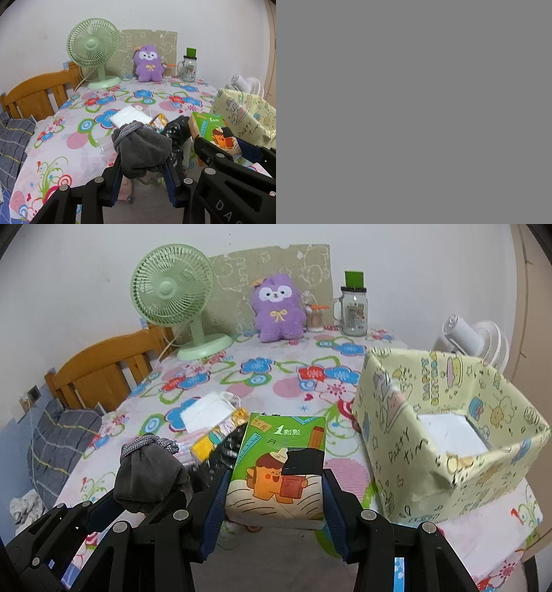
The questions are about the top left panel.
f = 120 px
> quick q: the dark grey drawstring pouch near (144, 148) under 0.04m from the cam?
nope
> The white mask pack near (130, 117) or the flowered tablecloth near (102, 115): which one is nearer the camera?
I'd say the white mask pack.
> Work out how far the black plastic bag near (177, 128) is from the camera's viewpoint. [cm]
Estimated at 18.4cm.
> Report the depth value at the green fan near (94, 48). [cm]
Maybe 39.6cm.
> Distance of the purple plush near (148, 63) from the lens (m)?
Depth: 0.550m.
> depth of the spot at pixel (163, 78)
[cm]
62.7cm, roughly.
